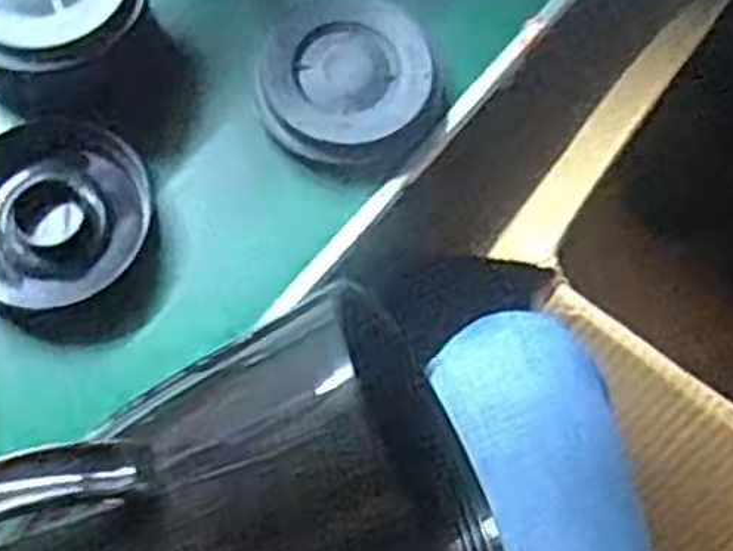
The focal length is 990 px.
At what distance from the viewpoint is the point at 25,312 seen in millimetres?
583

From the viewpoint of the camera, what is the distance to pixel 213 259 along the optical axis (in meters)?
0.622

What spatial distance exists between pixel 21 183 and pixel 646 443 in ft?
1.399

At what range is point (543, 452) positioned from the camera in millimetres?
495

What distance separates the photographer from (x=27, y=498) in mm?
321

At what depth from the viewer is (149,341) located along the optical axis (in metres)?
0.610

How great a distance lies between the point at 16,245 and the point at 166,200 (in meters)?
0.096

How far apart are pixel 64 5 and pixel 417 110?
22.2 centimetres

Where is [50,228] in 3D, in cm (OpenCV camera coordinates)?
(-19.3, -2.9, 59.6)

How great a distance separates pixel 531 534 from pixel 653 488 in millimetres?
206

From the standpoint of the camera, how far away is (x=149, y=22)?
63.6 cm

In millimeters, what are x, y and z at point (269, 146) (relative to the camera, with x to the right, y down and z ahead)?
(-63, -83, 635)

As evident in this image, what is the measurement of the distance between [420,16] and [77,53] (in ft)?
0.868

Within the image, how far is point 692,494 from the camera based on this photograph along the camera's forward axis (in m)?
0.646

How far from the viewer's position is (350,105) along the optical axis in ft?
2.049

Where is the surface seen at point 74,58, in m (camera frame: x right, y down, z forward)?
(-0.173, -0.128, 0.573)

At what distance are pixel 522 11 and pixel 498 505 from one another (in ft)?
1.279

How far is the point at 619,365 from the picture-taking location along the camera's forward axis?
0.636 metres
